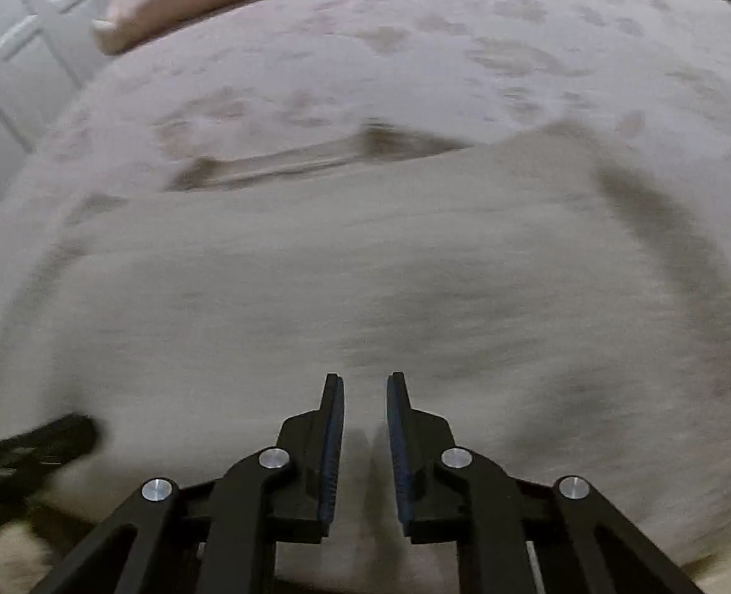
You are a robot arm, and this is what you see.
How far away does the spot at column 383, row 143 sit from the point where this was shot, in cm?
25.0

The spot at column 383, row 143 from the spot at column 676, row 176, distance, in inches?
8.6

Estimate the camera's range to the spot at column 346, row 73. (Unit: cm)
33.2

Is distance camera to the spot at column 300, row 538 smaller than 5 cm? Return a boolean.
False

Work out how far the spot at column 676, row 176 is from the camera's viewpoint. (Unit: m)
0.200

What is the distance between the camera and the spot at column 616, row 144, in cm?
22.4

